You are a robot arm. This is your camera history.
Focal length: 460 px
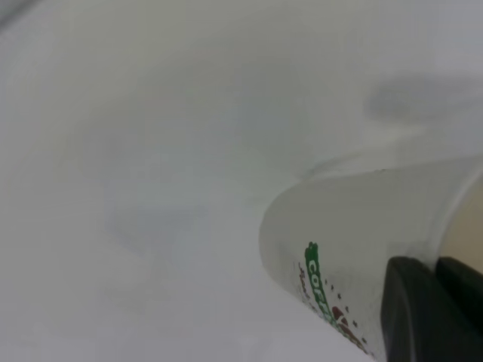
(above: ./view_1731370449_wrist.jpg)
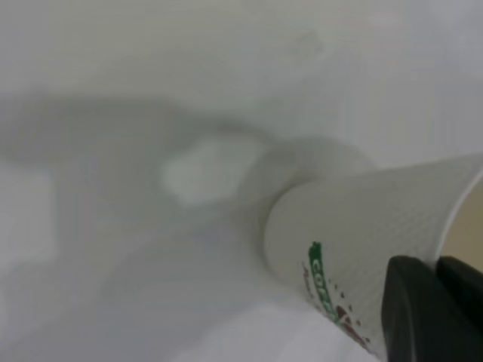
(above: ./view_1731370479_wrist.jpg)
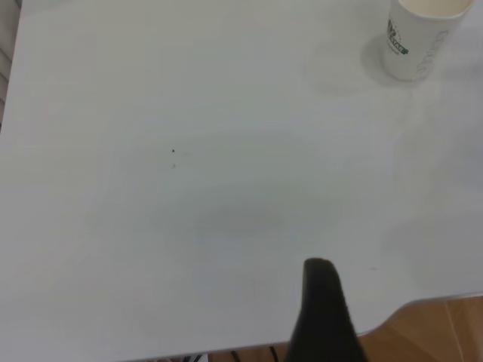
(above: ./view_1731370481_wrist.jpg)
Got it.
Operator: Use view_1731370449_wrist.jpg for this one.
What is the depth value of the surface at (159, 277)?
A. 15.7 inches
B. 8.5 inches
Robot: A
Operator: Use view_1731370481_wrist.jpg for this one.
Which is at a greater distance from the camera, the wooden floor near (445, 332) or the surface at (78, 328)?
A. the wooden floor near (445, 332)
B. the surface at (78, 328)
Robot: A
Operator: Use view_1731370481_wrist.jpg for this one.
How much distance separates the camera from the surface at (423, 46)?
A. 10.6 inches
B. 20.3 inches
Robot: B
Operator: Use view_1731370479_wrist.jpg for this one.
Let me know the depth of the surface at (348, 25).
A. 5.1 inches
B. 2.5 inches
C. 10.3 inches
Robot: C
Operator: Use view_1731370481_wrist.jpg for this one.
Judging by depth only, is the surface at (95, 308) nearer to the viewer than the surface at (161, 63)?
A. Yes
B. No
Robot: A
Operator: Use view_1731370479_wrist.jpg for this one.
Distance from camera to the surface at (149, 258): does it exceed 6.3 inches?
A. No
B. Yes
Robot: B
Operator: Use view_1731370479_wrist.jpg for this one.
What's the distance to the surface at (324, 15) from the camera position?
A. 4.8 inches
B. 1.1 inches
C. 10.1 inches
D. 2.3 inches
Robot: C
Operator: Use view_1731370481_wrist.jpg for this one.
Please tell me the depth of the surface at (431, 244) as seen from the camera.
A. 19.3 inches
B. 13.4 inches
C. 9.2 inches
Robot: A
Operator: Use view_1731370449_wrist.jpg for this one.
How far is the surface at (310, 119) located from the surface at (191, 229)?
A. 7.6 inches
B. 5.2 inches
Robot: B
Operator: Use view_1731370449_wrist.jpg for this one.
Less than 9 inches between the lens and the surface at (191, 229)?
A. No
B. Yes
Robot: A
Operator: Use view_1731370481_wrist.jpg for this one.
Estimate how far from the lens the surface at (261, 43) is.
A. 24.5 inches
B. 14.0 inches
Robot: A
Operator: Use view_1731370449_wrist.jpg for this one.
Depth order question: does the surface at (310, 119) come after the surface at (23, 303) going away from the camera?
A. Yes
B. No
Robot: B
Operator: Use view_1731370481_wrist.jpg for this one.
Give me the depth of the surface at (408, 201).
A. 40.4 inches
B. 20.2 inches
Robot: B
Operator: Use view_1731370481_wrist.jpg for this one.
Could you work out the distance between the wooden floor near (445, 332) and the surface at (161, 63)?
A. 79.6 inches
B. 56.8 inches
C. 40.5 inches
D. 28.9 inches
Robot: C
